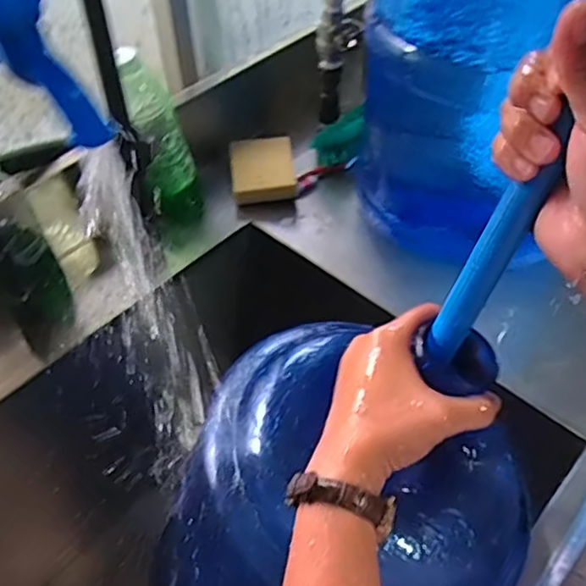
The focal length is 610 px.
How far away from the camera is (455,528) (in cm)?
40.5

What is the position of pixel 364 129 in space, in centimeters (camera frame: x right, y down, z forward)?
(8.2, -18.7, 70.5)

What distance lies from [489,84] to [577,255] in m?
0.262

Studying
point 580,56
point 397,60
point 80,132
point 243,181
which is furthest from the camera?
point 243,181

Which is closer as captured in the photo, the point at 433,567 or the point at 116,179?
the point at 116,179

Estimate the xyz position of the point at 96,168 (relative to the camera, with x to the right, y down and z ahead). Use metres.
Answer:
(-0.097, -0.061, 0.302)

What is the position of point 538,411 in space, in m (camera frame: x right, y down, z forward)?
(0.225, 0.109, 0.563)

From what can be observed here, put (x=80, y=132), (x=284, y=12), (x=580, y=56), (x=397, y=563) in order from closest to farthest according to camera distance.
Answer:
1. (x=580, y=56)
2. (x=80, y=132)
3. (x=397, y=563)
4. (x=284, y=12)

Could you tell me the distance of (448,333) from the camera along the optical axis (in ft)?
1.196

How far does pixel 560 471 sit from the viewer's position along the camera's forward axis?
54.4 centimetres

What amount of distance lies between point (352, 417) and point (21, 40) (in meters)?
0.252

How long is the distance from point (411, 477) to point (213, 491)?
13.4 cm

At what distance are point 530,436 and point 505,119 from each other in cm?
35.5

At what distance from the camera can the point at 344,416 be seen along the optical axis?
36.0cm

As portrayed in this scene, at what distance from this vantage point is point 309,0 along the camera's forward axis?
0.922 meters

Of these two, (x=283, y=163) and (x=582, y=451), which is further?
(x=283, y=163)

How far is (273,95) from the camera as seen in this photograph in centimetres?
96.5

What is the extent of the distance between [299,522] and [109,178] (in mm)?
208

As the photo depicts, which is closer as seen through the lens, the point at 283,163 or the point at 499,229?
the point at 499,229

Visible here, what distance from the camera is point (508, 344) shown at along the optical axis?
59.5 cm

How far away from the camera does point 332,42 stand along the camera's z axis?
733 mm

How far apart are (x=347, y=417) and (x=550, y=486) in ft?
0.949

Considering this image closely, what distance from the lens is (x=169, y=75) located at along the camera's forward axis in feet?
2.706
